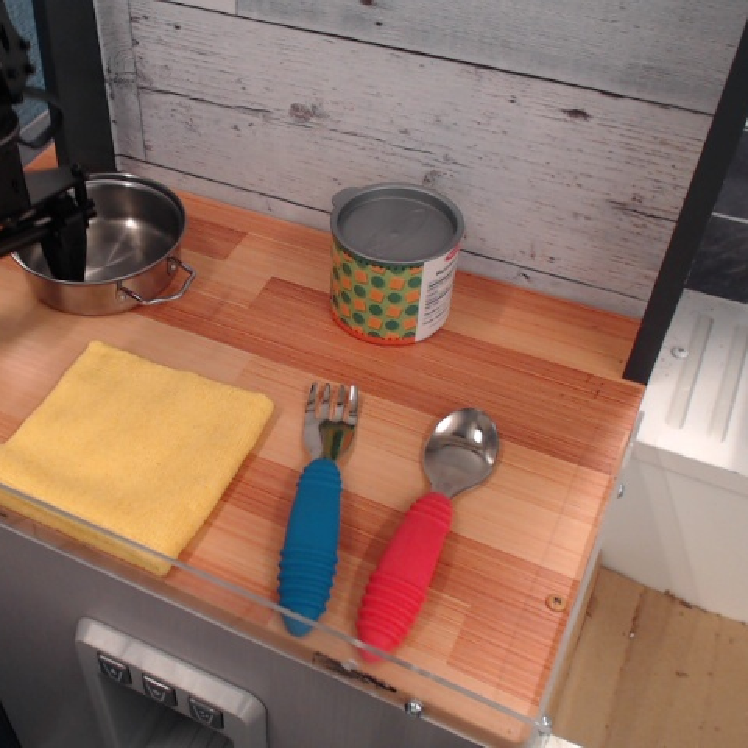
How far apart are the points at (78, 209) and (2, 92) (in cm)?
8.0
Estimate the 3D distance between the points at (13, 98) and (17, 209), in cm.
5.9
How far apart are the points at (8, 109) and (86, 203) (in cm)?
7.3
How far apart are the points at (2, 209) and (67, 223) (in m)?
0.038
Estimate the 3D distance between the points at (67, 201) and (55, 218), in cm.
1.1
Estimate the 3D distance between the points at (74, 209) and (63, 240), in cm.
1.7
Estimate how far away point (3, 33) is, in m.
0.409
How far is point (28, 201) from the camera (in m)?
0.467
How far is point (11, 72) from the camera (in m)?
0.415
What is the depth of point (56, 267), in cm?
52.1
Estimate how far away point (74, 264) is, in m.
0.506
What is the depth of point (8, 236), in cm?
48.0
